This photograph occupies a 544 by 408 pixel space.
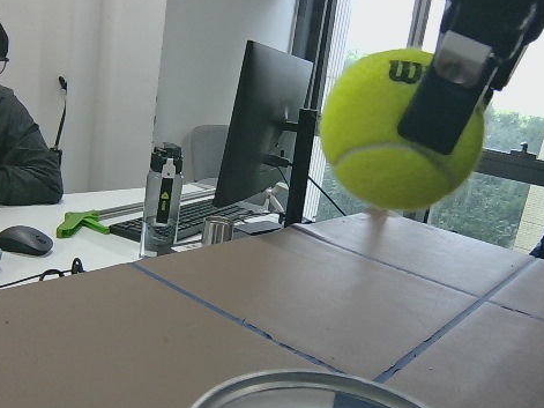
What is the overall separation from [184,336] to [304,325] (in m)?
0.156

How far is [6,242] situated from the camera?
1017 millimetres

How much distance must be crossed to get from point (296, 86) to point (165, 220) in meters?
0.482

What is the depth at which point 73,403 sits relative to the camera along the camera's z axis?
453 mm

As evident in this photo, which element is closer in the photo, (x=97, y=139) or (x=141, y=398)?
(x=141, y=398)

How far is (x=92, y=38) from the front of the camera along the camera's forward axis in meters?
2.502

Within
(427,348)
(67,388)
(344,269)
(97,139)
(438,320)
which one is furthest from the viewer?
(97,139)

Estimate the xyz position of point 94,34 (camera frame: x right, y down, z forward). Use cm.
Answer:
(-81.6, -77.9, 250.0)

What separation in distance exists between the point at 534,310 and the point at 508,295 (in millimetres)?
56

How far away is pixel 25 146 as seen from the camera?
1.373 metres

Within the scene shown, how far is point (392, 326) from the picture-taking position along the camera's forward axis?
70.5cm

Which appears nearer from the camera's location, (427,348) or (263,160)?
(427,348)

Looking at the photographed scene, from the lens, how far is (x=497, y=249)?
1200 millimetres

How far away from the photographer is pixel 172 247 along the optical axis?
106.1 cm

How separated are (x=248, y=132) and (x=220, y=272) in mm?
367

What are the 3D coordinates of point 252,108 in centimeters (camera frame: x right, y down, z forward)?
(-3.8, -18.6, 105.2)

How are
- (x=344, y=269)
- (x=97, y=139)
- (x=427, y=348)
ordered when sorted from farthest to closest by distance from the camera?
(x=97, y=139)
(x=344, y=269)
(x=427, y=348)

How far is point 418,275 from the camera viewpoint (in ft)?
3.065

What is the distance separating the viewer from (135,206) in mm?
1409

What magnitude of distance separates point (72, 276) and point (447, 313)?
525 mm

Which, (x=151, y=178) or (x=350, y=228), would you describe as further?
(x=350, y=228)

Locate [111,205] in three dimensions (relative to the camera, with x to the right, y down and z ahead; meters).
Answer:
(-0.423, 0.003, 1.421)

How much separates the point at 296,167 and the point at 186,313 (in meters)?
0.641
